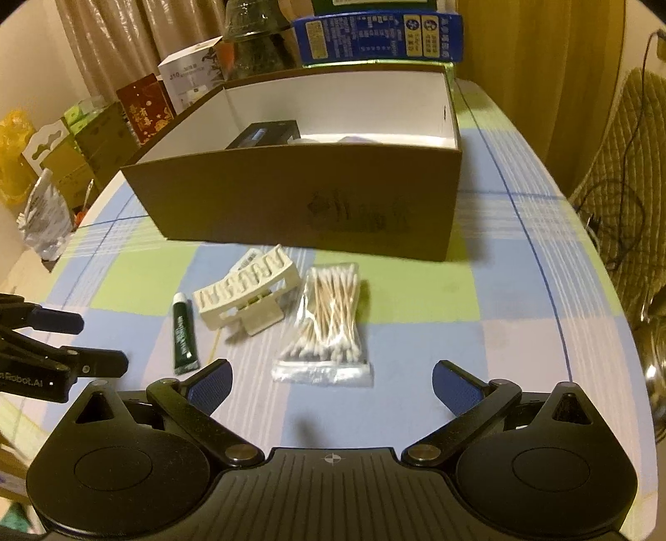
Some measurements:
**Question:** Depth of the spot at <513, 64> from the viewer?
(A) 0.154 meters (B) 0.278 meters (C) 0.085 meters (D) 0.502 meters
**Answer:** D

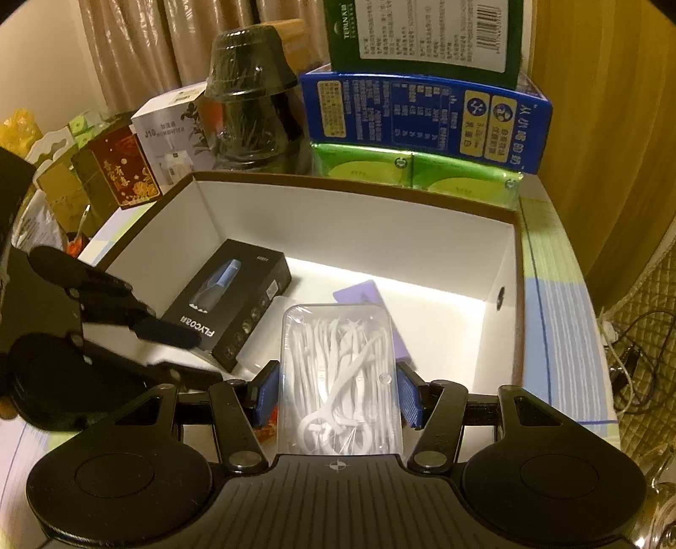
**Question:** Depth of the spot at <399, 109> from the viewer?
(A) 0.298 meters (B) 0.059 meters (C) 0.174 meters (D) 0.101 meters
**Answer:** A

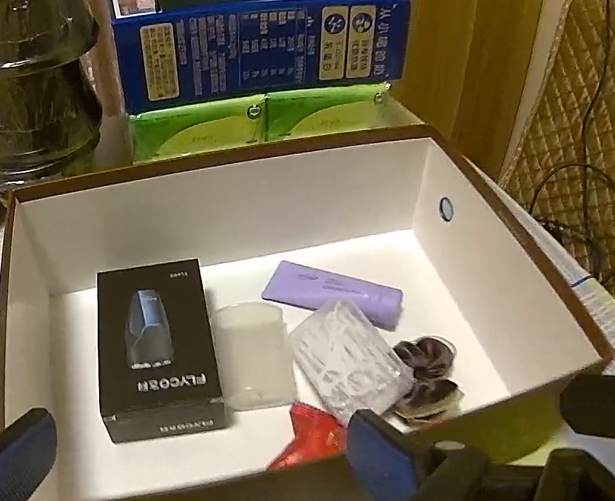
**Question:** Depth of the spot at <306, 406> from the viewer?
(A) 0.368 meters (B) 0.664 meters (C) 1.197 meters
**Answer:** A

